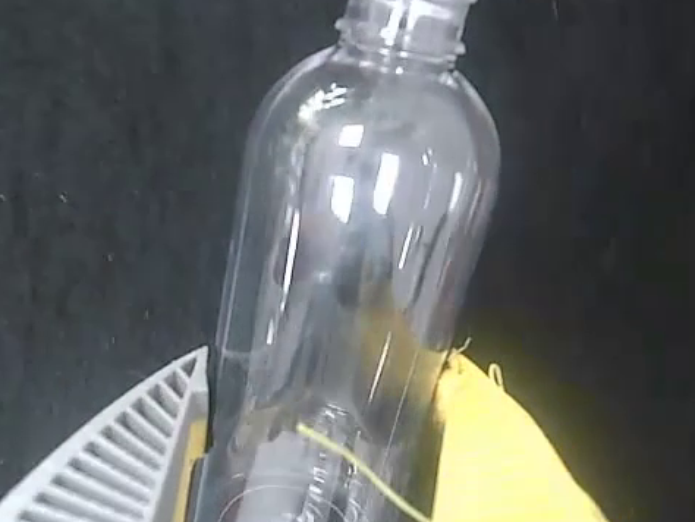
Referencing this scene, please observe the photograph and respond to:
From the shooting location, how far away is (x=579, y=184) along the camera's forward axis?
0.580ft

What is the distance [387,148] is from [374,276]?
0.065 feet

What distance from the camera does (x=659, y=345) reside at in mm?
178

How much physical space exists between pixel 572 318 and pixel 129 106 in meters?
0.127

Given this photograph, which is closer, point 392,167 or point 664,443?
point 392,167

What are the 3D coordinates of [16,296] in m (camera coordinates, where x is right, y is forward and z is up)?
(-0.087, 0.170, -0.009)

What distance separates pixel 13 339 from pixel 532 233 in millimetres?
138

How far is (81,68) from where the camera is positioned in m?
0.172

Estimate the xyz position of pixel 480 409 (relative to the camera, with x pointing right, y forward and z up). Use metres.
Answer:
(0.023, 0.116, -0.026)

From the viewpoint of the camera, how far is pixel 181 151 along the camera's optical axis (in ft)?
0.566

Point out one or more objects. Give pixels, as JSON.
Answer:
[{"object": "clear bottle", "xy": [351, 271]}]

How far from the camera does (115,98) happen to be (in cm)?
17.2

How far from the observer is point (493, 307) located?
17.6 centimetres

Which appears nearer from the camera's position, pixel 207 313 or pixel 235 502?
pixel 235 502

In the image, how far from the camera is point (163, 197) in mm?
172

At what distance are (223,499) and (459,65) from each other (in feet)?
0.396

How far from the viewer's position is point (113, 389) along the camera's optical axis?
17.1 cm

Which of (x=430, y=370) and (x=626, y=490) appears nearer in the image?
(x=430, y=370)
